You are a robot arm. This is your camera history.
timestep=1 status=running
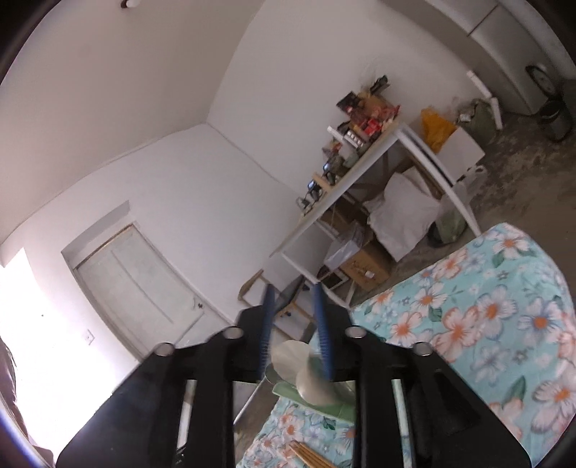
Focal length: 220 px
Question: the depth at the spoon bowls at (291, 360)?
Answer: 0.25 metres

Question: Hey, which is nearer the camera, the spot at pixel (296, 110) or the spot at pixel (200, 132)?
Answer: the spot at pixel (296, 110)

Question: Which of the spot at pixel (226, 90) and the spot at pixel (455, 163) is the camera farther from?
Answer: the spot at pixel (226, 90)

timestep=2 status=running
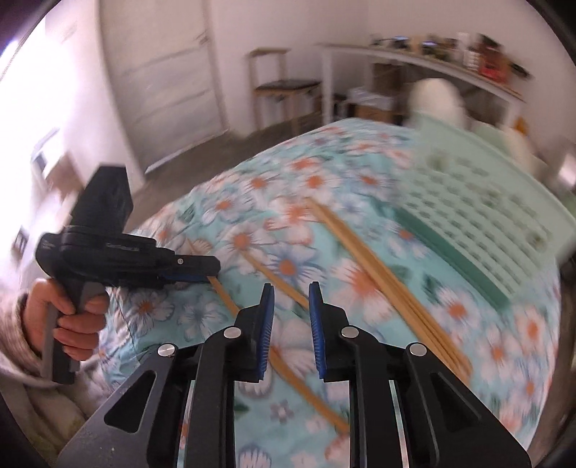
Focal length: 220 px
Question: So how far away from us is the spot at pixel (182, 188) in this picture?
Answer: 1.22 metres

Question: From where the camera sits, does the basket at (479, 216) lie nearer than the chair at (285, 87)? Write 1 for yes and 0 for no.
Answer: 1

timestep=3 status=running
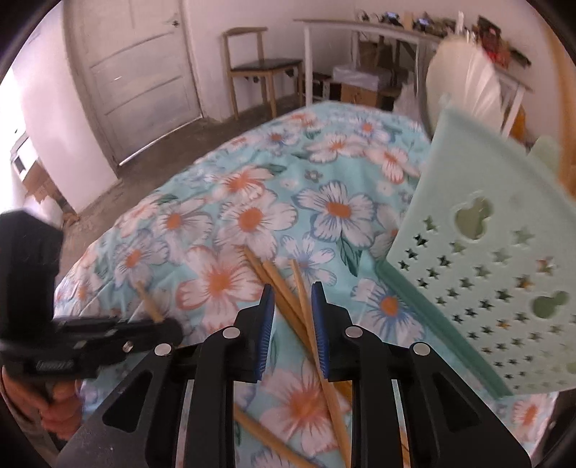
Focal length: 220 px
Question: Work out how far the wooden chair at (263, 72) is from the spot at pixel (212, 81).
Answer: 0.45 metres

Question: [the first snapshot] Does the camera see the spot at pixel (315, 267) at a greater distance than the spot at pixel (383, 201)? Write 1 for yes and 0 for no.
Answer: 1

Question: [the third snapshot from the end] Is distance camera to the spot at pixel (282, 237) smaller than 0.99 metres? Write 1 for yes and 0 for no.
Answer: 0

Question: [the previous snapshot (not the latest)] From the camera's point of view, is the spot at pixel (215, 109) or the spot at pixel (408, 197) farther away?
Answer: the spot at pixel (215, 109)

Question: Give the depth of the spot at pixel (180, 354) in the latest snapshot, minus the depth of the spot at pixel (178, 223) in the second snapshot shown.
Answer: -0.21 metres

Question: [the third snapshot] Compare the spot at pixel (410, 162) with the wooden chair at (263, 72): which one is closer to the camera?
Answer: the spot at pixel (410, 162)

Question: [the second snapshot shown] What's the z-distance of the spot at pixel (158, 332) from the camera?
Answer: 0.18 metres

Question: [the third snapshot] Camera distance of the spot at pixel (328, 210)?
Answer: 0.18 metres

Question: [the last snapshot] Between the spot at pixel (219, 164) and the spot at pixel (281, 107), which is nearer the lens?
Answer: the spot at pixel (219, 164)

